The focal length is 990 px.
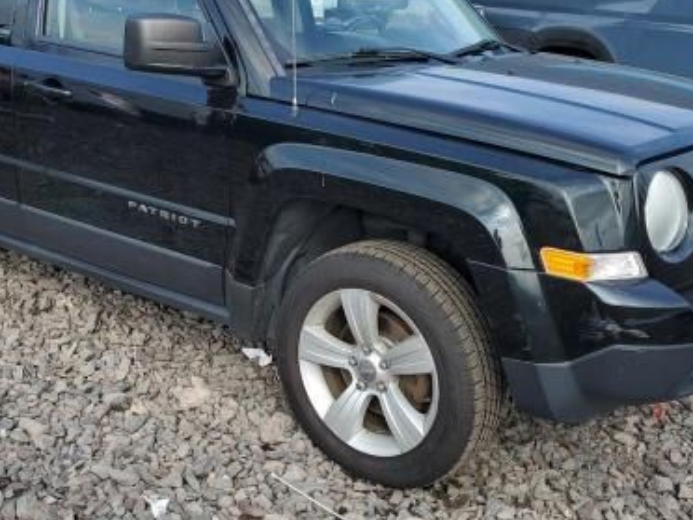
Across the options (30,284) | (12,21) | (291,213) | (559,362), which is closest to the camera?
(559,362)

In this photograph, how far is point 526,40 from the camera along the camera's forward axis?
7.87 metres

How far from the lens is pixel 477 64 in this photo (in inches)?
145

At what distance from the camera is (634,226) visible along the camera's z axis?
2.71 m

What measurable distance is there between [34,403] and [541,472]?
1.84 metres

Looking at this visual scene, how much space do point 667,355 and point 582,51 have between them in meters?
5.54

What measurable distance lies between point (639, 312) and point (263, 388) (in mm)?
1637

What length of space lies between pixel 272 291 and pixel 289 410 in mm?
465

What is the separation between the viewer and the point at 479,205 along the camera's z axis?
277 centimetres

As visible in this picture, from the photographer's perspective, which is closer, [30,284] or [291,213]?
[291,213]

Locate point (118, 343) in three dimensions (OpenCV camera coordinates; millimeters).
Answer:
(-964, 354, 4149)

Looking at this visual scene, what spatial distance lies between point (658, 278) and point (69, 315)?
8.74 feet

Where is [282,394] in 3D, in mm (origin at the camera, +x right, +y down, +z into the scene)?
(-246, 509, 3783)

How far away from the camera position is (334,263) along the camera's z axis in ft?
10.1

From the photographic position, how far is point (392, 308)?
3.03 m

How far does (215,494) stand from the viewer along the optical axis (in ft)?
10.4

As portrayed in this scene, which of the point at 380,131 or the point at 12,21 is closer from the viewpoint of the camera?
the point at 380,131

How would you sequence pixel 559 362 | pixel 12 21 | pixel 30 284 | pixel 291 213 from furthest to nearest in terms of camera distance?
pixel 30 284 → pixel 12 21 → pixel 291 213 → pixel 559 362

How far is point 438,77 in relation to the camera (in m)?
3.34

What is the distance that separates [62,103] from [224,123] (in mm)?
801

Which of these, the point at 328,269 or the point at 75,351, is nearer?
the point at 328,269

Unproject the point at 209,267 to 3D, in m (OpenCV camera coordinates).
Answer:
(-0.49, 0.03, 3.48)

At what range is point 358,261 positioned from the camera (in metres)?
3.03
